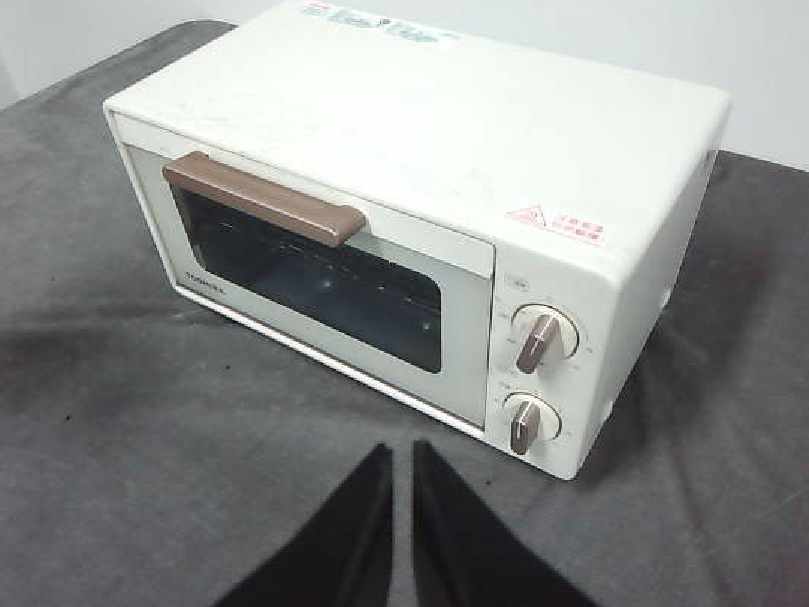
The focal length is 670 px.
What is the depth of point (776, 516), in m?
0.440
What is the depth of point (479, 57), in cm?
48.7
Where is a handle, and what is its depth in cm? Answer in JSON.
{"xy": [329, 223], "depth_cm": 37.5}
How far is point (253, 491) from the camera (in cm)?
47.1
